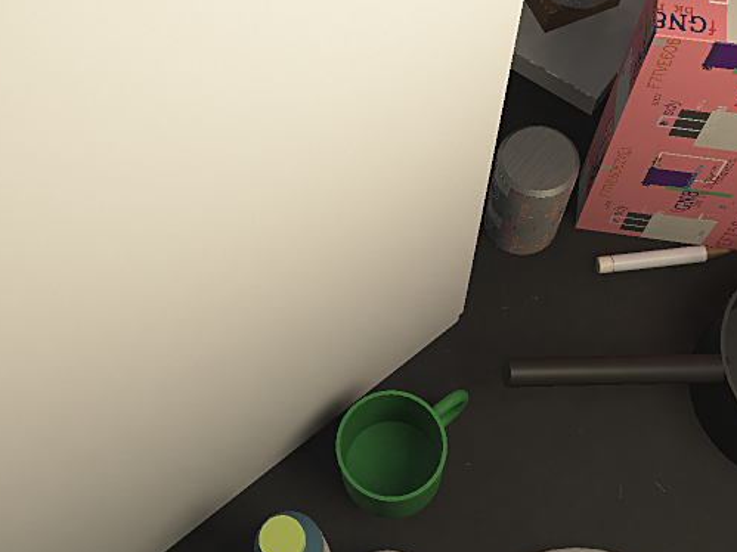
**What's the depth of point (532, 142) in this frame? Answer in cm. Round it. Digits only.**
76

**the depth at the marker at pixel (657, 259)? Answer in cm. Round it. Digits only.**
84

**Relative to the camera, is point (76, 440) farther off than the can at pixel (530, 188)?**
no

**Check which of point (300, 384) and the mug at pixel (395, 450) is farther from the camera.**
mug at pixel (395, 450)

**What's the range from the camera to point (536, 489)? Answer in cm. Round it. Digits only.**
78

